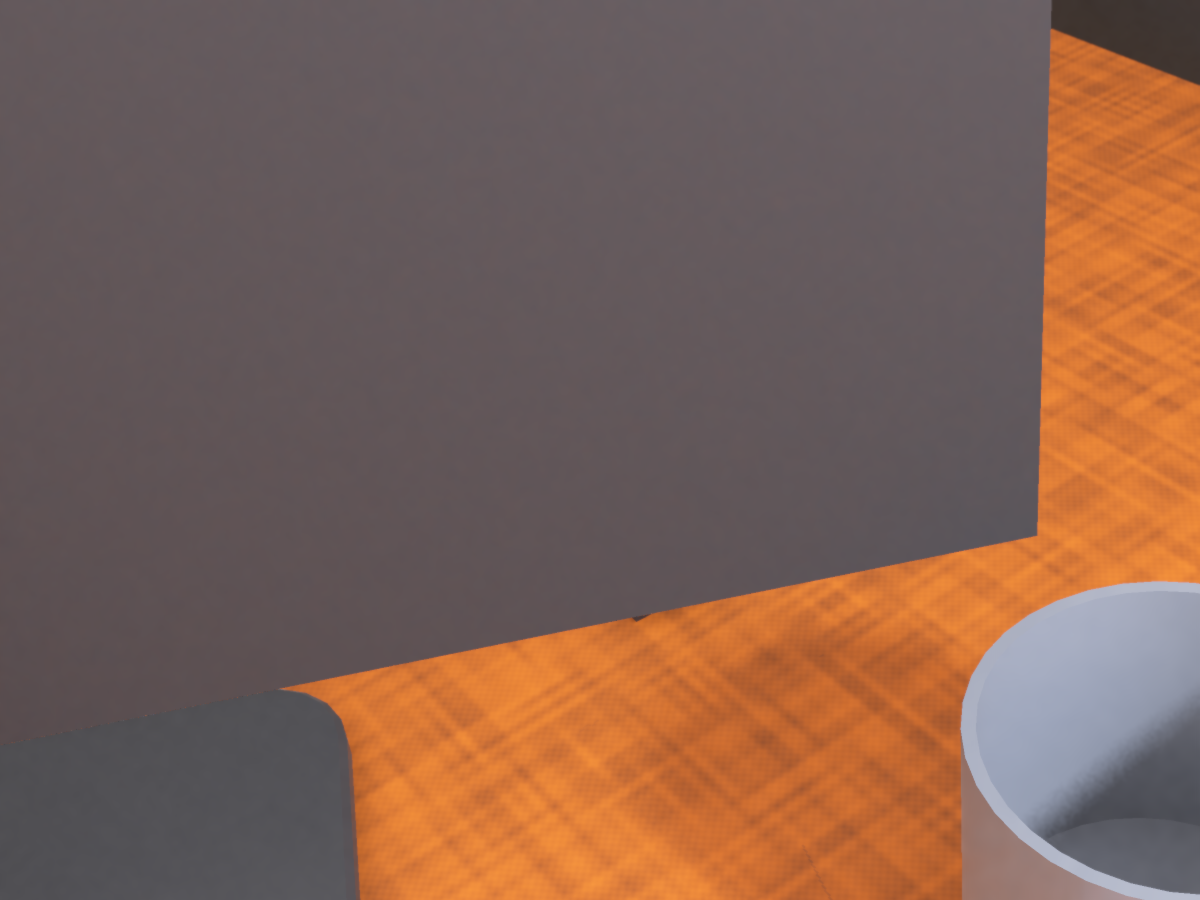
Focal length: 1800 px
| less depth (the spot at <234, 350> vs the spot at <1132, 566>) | The spot at <234, 350>. |
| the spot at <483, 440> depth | 35.0 centimetres. |
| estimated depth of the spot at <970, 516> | 38.1 centimetres. |
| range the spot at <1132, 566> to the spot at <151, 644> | 27.7 centimetres. |
